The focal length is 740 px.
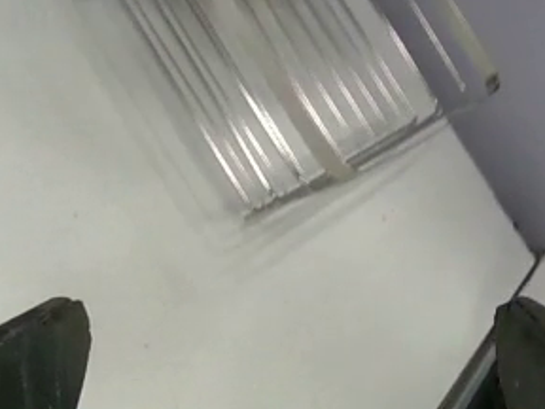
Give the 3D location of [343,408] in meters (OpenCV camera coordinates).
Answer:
(0.049, 0.141, 0.506)

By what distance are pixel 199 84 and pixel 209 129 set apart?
4.0cm

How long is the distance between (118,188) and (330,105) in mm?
266

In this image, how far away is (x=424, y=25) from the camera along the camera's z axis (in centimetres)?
85.7

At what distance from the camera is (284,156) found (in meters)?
0.587

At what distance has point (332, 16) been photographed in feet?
2.450

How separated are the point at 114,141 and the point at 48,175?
0.191 ft

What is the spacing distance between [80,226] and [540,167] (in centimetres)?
58.7

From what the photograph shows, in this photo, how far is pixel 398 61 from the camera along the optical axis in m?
0.801

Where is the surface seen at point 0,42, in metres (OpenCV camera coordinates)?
(-0.161, -0.096, 0.453)

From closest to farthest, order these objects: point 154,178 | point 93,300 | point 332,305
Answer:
point 93,300 → point 154,178 → point 332,305

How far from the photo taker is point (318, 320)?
0.529m

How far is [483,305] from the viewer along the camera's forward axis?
27.26 inches

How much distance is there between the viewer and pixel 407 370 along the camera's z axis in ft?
1.877

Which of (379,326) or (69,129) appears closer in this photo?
(69,129)

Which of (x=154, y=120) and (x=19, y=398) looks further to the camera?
(x=154, y=120)

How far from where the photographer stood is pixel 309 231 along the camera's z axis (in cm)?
56.9

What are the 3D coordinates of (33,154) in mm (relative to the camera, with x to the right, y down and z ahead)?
(-136, -28, 432)

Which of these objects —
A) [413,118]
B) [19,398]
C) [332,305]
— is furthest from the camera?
[413,118]

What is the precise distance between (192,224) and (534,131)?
1.637ft

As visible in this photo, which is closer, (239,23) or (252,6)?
(239,23)

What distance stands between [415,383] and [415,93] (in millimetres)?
345

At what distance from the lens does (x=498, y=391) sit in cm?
62.9
